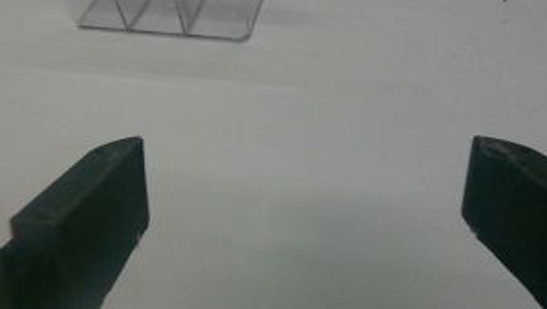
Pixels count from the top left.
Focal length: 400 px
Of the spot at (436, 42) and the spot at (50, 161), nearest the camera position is the spot at (50, 161).
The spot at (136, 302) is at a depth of 6.5 inches.
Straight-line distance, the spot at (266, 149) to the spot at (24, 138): 5.4 inches.
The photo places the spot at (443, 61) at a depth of 9.4 inches.
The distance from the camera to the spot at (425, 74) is 9.2 inches.
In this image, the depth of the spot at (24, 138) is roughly 8.7 inches.
